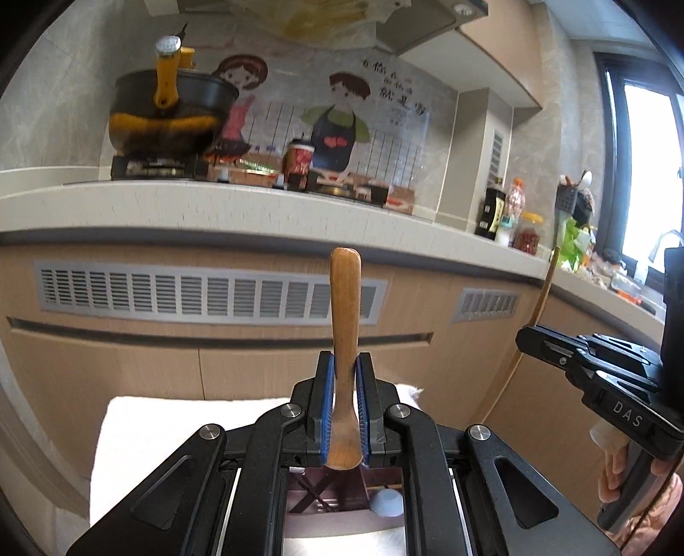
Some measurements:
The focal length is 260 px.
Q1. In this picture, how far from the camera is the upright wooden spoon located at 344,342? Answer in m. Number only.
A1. 0.114

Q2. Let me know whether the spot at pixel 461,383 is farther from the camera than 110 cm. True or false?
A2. False

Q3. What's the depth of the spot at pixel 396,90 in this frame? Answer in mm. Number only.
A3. 814

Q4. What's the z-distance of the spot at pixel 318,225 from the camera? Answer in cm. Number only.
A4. 32.2

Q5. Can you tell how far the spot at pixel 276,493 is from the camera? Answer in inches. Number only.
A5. 1.9

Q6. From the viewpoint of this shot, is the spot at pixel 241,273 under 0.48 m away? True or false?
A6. True

